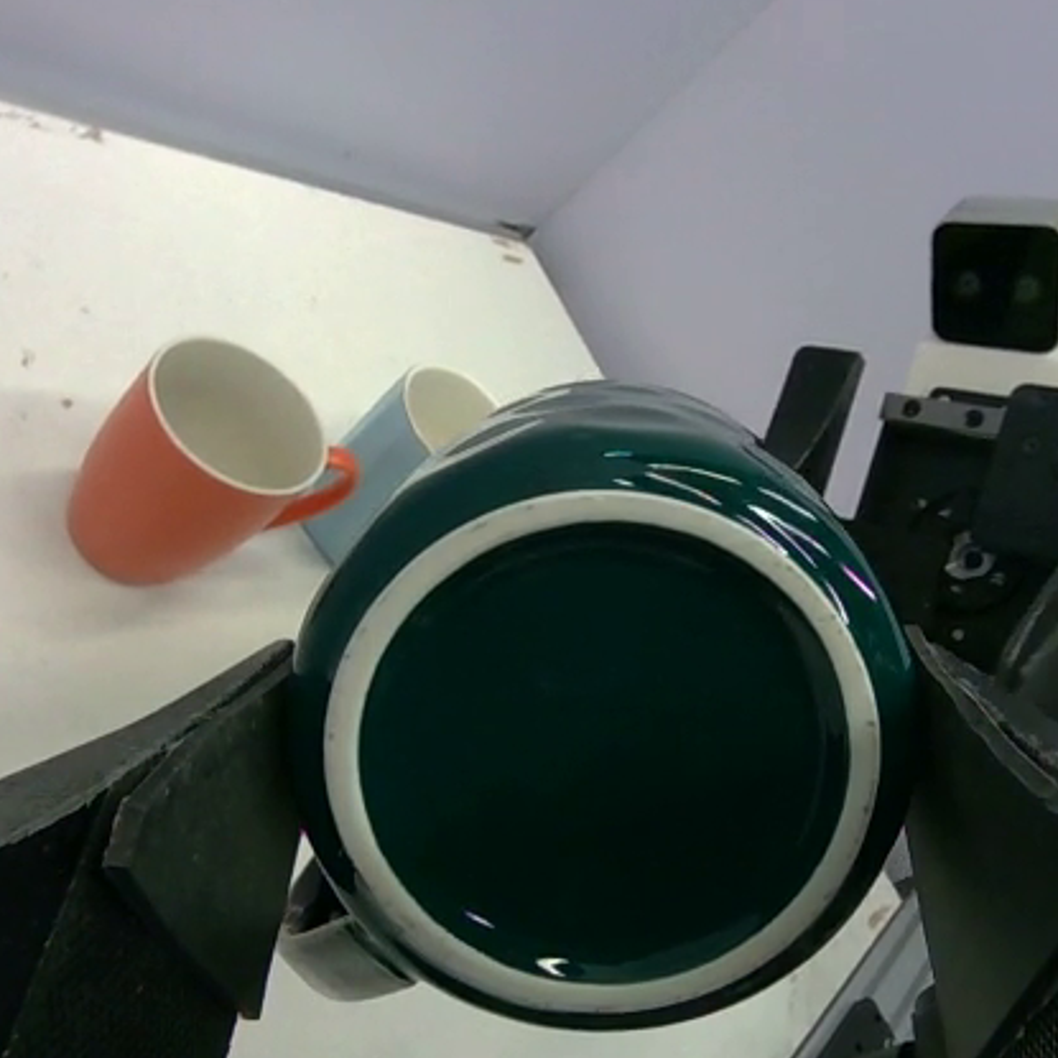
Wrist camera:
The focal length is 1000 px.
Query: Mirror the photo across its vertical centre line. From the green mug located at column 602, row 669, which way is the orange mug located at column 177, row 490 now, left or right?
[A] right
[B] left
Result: A
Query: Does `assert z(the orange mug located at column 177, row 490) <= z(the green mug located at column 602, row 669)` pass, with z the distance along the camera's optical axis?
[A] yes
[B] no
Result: B
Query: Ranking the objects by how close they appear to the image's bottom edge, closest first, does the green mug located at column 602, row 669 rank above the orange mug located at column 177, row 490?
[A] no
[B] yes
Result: B
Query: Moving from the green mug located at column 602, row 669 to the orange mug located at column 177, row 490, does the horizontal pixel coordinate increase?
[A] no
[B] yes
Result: A
